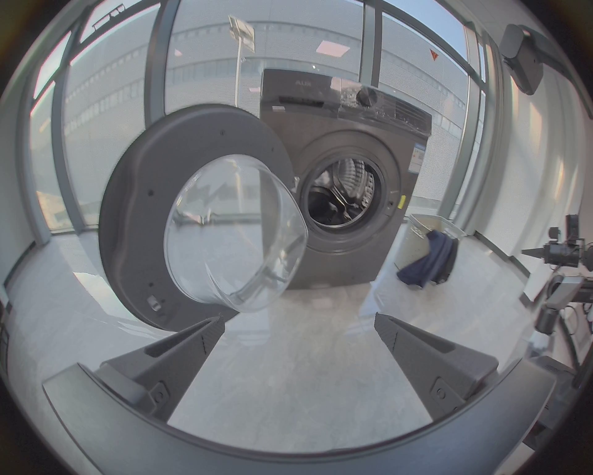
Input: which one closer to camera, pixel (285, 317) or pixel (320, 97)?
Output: pixel (320, 97)
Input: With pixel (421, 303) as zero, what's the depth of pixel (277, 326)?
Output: approximately -10.1 cm
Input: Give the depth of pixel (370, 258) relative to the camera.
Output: approximately 70.6 cm
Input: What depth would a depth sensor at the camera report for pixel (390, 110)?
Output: approximately 36.5 cm
